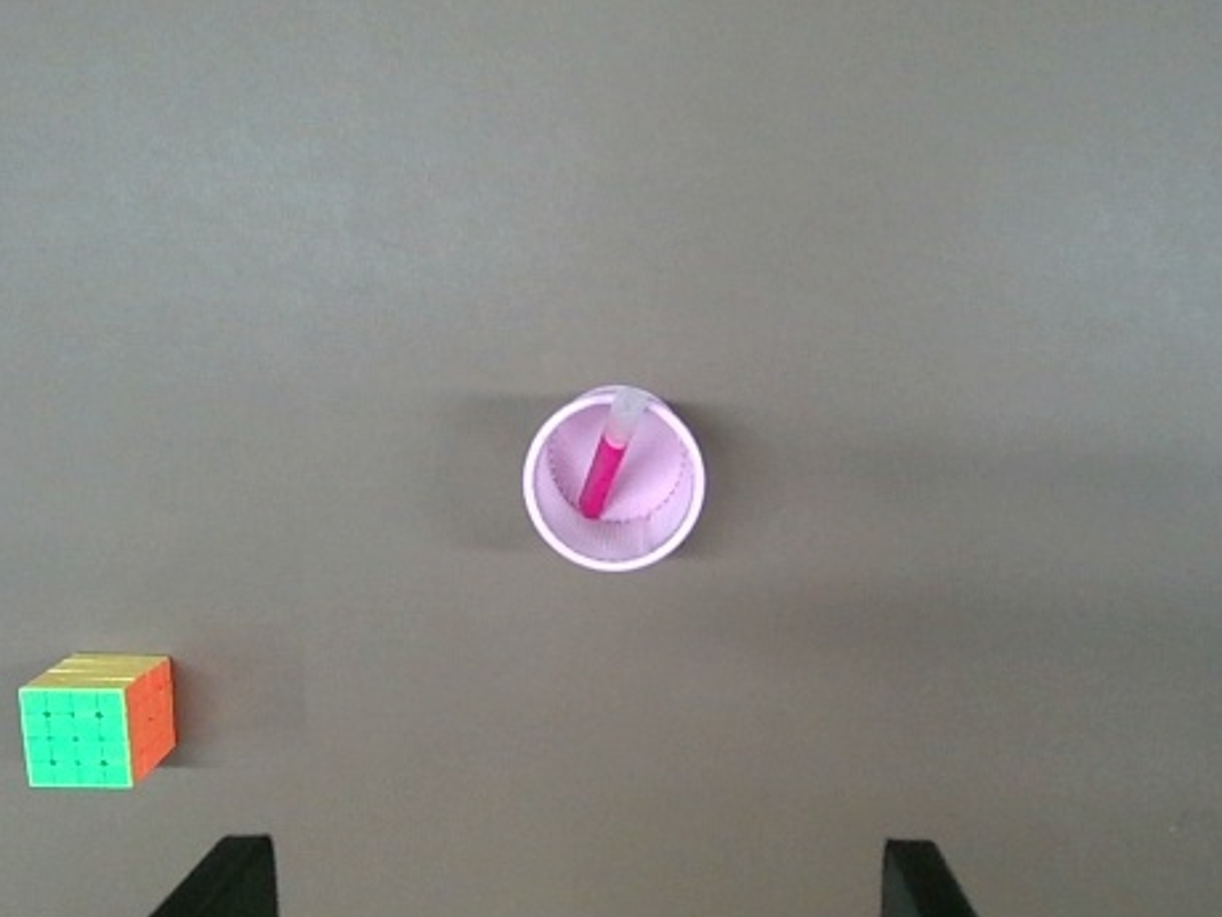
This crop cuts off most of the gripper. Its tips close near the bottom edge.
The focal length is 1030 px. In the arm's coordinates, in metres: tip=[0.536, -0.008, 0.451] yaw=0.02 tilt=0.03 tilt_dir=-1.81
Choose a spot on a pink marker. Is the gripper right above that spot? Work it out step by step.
Pink marker: pixel (628, 405)
Spot straight below the gripper: (633, 537)
Error right in the picture ~ 0.000 m
Error up in the picture ~ 0.073 m
Picture right, in the arm's axes = (cos(yaw), sin(yaw)) = (cos(0.02), sin(0.02)) = (1.000, 0.020)
Picture up, in the arm's axes = (-sin(yaw), cos(yaw)) = (-0.020, 1.000)
Move = error right * picture right + error up * picture up = 0.000 * (1.000, 0.020) + 0.073 * (-0.020, 1.000) = (-0.001, 0.073) m
Target = tip + move = (0.536, -0.008) + (-0.001, 0.073) = (0.535, 0.065) m
Length of the move = sqrt((-0.001)**2 + 0.073**2) = 0.073 m
Lined up (within 0.02 m)? 0.073 >= 0.02, so no
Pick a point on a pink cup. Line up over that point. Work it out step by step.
Pink cup: pixel (657, 487)
Spot straight below the gripper: (633, 537)
Error right in the picture ~ 0.013 m
Error up in the picture ~ 0.023 m
Picture right, in the arm's axes = (cos(yaw), sin(yaw)) = (cos(0.02), sin(0.02)) = (1.000, 0.020)
Picture up, in the arm's axes = (-sin(yaw), cos(yaw)) = (-0.020, 1.000)
Move = error right * picture right + error up * picture up = 0.013 * (1.000, 0.020) + 0.023 * (-0.020, 1.000) = (0.013, 0.023) m
Target = tip + move = (0.536, -0.008) + (0.013, 0.023) = (0.549, 0.015) m
Length of the move = sqrt(0.013**2 + 0.023**2) = 0.026 m
Already lined up (within 0.02 m)? 0.026 >= 0.02, so no
